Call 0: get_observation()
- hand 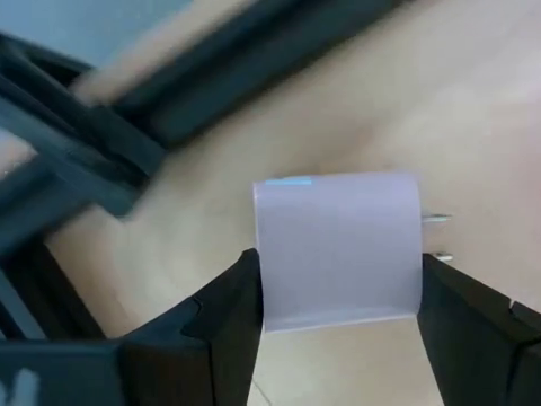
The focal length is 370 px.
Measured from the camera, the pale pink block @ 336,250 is 4 inches away.
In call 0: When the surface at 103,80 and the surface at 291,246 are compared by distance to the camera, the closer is the surface at 291,246.
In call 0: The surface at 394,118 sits 4 inches from the camera.
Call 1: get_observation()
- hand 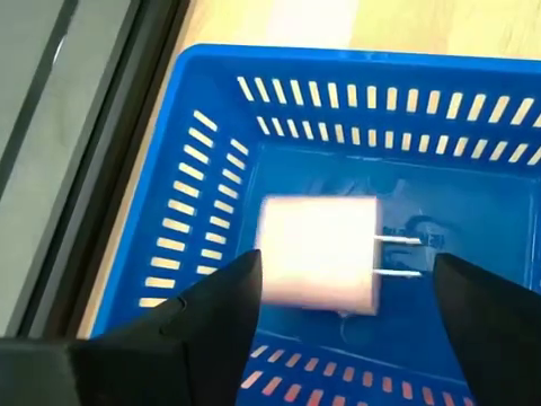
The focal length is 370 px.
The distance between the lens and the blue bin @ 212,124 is 6 inches.
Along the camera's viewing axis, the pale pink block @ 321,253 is 5 inches out.
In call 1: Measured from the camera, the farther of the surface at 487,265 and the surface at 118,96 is the surface at 118,96.
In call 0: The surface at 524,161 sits 4 inches from the camera.
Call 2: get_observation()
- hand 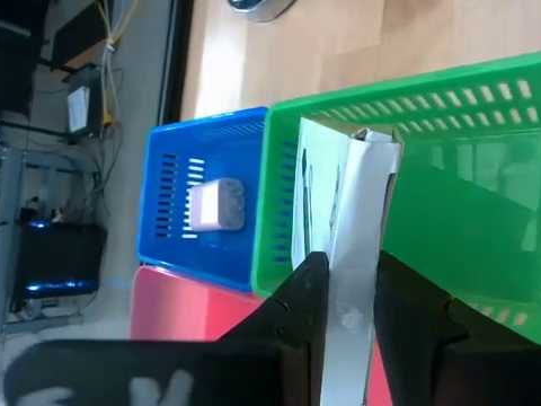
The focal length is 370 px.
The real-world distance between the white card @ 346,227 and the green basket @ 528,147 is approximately 5 inches.
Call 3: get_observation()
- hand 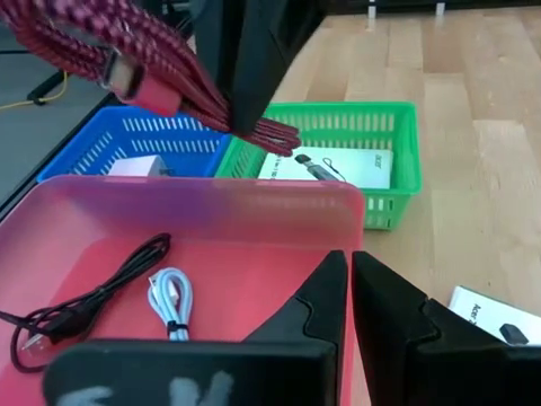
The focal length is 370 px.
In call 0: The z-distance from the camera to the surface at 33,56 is 4 inches.
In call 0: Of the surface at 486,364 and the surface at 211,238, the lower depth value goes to the surface at 486,364.
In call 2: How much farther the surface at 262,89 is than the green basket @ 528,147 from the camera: 6 inches.
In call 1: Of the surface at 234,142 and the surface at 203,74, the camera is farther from the surface at 234,142.
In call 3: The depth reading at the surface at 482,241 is 10 inches.
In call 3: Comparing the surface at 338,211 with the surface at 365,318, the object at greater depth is the surface at 338,211.
